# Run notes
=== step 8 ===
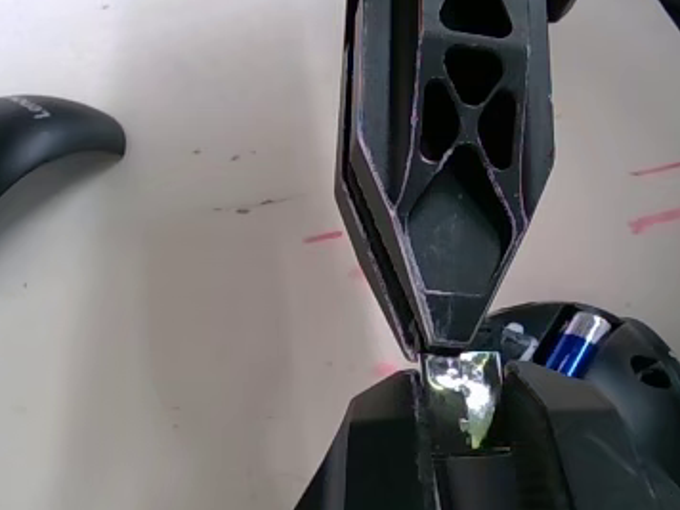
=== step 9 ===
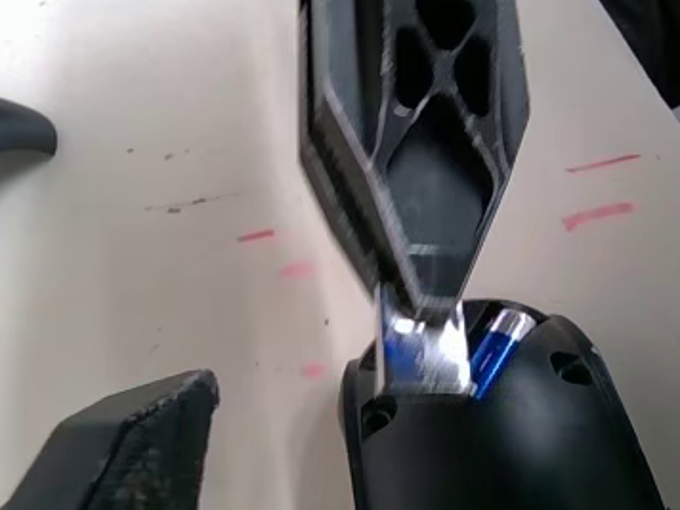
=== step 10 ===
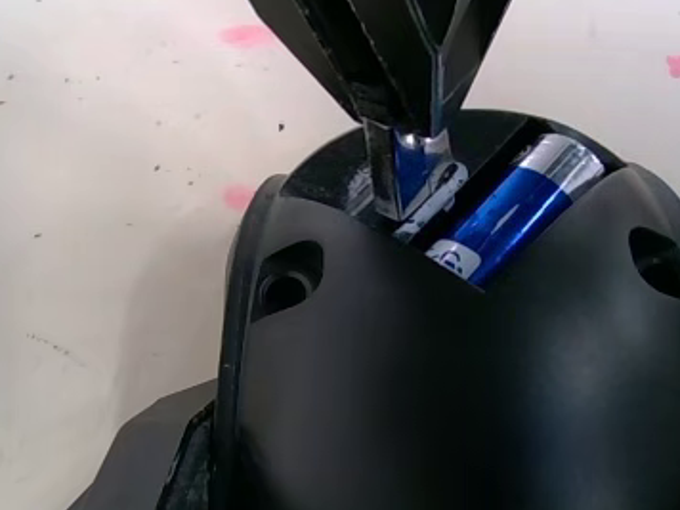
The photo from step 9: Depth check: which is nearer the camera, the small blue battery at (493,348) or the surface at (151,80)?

The small blue battery at (493,348)

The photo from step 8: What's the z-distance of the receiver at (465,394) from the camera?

Around 93 millimetres

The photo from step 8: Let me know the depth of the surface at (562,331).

Around 168 millimetres

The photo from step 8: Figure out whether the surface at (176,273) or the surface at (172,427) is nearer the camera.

The surface at (172,427)

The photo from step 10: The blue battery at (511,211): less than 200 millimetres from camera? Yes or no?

Yes

